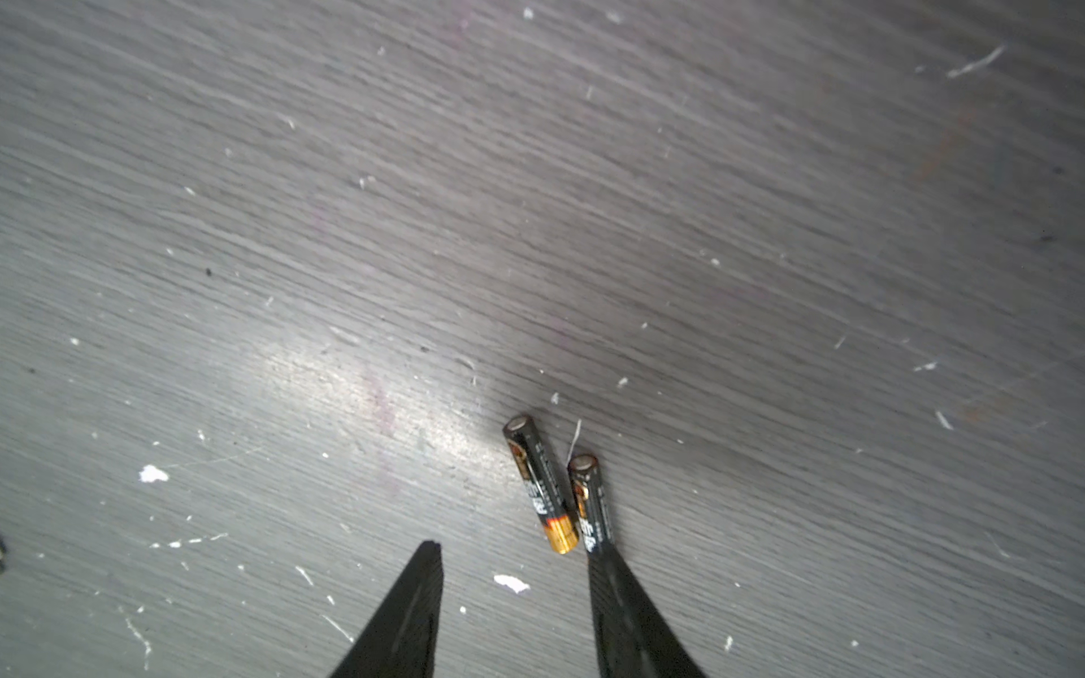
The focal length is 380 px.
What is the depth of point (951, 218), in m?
0.101
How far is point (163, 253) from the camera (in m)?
0.119
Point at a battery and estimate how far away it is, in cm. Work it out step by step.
Location: (521, 434)
Opposite edges: (514, 417), (570, 549)
Size in pixels = √((570 - 514)² + (549 - 417)²) = 143 px
Real size ≈ 4.5 cm
Depth = focal length × real size / size in pixels = 380 × 4.5 / 143 = 12.0 cm
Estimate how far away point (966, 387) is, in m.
0.111
